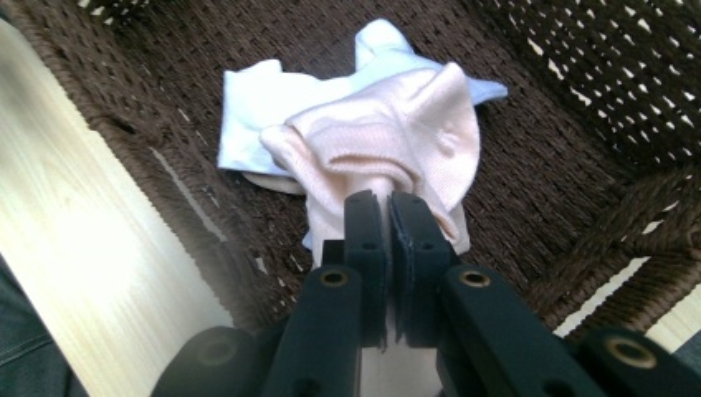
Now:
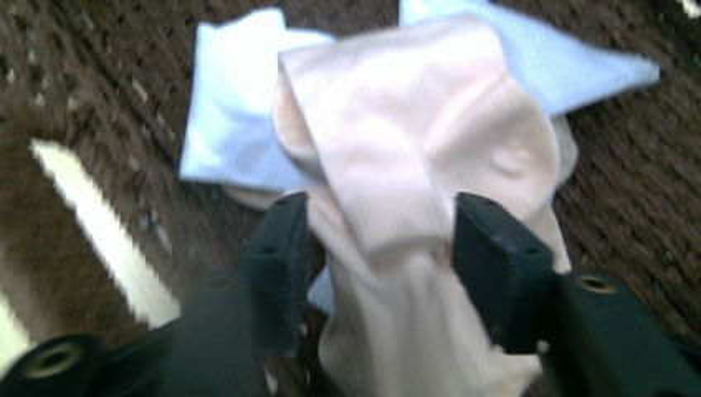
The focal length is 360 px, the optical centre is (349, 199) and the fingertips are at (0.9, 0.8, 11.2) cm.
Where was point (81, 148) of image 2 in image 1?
[164, 149]
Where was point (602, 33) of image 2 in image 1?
[486, 66]
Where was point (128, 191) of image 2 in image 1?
[192, 173]
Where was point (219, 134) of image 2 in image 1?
[242, 140]
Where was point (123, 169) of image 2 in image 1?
[187, 161]
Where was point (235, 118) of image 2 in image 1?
[252, 129]
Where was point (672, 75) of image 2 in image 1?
[528, 91]
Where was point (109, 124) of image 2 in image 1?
[178, 136]
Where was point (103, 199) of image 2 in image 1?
[179, 178]
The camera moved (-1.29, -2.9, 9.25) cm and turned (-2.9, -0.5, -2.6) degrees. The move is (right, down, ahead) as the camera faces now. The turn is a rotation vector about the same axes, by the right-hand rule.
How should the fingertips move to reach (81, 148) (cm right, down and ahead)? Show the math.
Same point in image 1: (164, 149)
Lens distortion: small
Corrected for the turn = (164, 149) rotated by (2.9, 0.5, 2.6) degrees = (169, 122)
Shift in x = 169 − 81 = 88 px
Pixels from centre = 169 − 349 = -180 px
Depth = (focal length × move right − pixels from centre × move ahead) / shift = (360 × (-1.29) − (-180) × 9.25) / 88 = (-464.4 − (-1665)) / 88 = 1200.6 / 88 = 13.6 cm
Right of the camera = (x − centre x) × depth / focal length = (81 − 349) × 13.6 / 360 = -10.1 cm
Down from the camera = (y − centre y) × depth / focal length = (148 − 199) × 13.6 / 360 = -1.9 cm
From the fingertips = (right, down, depth) − fingertips = (-10.1, -1.9, 13.6) − (0.9, 0.8, 11.2) = (-11.0, -2.7, 2.4) cm
Would closing now pinch that exact spot? no
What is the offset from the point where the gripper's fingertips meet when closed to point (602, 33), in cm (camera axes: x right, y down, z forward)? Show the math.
Same point in image 1: (486, 66)
Lens distortion: small
Corrected for the turn = (486, 66) rotated by (2.9, 0.5, 2.6) degrees = (499, 51)
Shift in x = 499 − 602 = -103 px
Pixels from centre = 499 − 349 = 150 px
Depth = (focal length × move right − pixels from centre × move ahead) / shift = (360 × (-1.29) − 150 × 9.25) / (-103) = (-464.4 − 1387.5) / (-103) = -1851.9 / (-103) = 18.0 cm
Right of the camera ≈ 12.8 cm
Down from the camera ≈ -8.4 cm
From the fingertips = (right, down, depth) − fingertips = (12.8, -8.4, 18.0) − (0.9, 0.8, 11.2) = (11.9, -9.2, 6.8) cm
Would closing now pinch that exact spot? no
